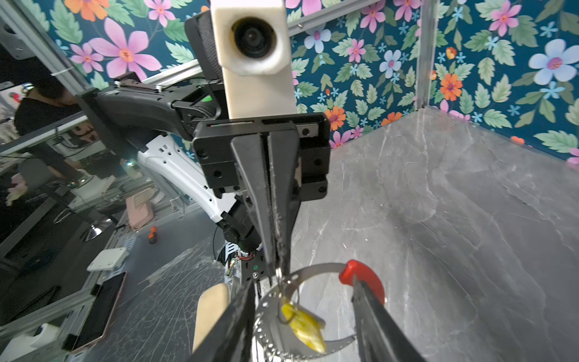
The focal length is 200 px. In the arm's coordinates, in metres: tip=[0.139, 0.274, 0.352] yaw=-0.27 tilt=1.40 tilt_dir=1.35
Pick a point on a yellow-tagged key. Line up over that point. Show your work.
Yellow-tagged key: at (304, 325)
Where the gripper would land: below the picture
Gap right in the picture: about 0.007 m
Gap up in the picture: about -0.020 m (measured in the arm's xy plane; from this camera angle, the point appears above the landing spot)
Picture right, in the arm's axes = (cos(yaw), sin(yaw)) = (cos(-0.27), sin(-0.27)) = (0.964, -0.267)
Picture up, in the arm's axes = (-sin(yaw), cos(yaw)) = (0.267, 0.964)
Move = gap right * picture right + gap up * picture up = 0.007 * (0.964, -0.267) + (-0.020) * (0.267, 0.964) = (0.001, -0.021) m
New position = tip + move = (0.139, 0.274) + (0.001, -0.021) = (0.140, 0.253) m
Distance to move = sqrt(0.001^2 + (-0.021)^2) = 0.021 m
Lined up already (within 0.02 m)? 0.021 >= 0.02, so no
